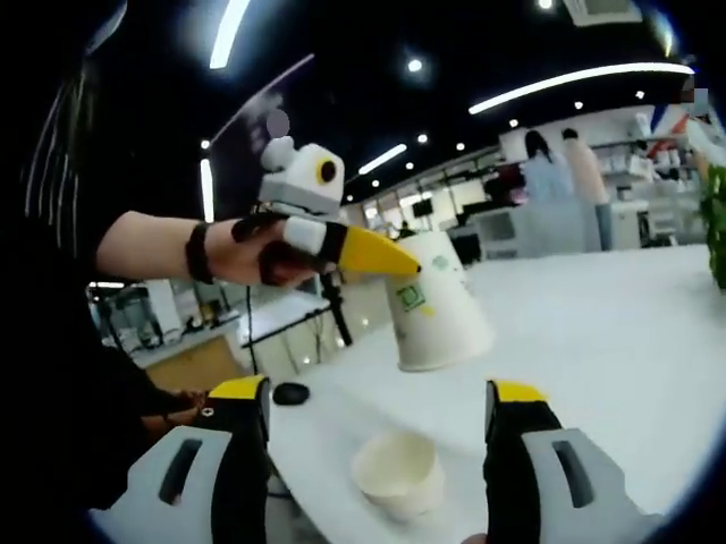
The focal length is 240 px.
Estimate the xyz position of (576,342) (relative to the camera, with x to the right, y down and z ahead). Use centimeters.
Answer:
(39.1, 13.0, 33.2)

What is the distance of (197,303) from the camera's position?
15.569 ft

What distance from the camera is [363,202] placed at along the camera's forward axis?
6.138 m

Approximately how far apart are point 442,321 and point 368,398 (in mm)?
353

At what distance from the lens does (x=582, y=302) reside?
1.473 feet

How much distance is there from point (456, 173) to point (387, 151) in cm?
196.5

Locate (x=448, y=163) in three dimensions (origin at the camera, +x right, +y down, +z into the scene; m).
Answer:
(1.797, -2.759, 5.273)

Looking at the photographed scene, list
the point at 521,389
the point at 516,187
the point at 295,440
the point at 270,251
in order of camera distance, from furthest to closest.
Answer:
the point at 516,187 > the point at 295,440 > the point at 270,251 > the point at 521,389

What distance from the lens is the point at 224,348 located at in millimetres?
1597

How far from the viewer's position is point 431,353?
0.142 m

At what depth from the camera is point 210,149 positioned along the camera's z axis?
684 mm

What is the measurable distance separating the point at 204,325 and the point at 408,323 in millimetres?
2207

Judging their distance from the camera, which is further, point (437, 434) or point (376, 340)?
point (376, 340)

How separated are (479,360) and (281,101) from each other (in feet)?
2.690

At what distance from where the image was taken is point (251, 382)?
0.306ft

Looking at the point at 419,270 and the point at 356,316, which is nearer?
the point at 419,270

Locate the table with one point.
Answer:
[613, 329]

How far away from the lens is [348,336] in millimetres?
813
